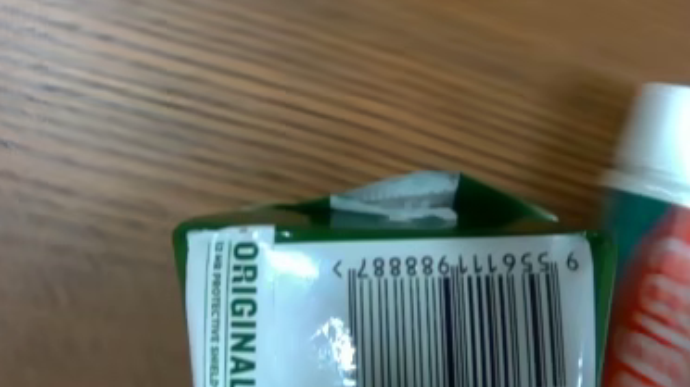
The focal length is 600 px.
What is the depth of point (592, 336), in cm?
6.5
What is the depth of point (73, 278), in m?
0.109
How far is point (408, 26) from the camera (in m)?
0.118
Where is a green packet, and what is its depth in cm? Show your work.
Position in the image: (397, 300)
Endpoints: (189, 347), (601, 349)
Apparent size = sqrt((601 - 189)**2 + (349 - 347)**2) = 412 px
Real size ~ 4.5 cm
Depth = focal length * real size / apparent size = 600 * 4.5 / 412 = 6.6 cm
